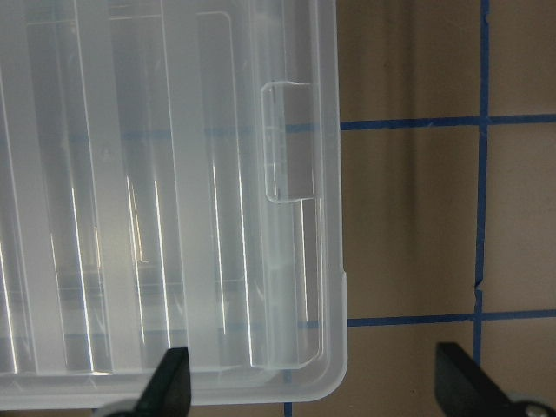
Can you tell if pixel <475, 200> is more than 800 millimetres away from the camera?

no

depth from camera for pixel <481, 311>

50.1 centimetres

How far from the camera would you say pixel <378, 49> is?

45.8 centimetres

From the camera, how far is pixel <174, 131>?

39.4 centimetres

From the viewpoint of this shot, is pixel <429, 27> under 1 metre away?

yes

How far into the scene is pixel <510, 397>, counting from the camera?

51.8 centimetres

